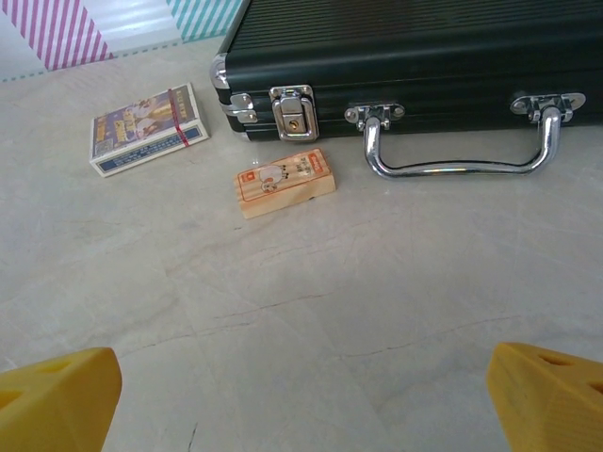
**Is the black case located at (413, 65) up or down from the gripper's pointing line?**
up

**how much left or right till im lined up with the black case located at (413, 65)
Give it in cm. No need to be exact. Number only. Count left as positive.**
-6

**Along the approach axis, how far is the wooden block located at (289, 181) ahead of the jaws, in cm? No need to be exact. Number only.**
15

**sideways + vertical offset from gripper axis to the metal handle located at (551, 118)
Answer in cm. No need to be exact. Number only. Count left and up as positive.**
[-14, 4]

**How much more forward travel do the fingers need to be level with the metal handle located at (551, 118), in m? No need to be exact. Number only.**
0.14

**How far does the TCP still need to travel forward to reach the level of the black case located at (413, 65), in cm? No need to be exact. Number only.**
15

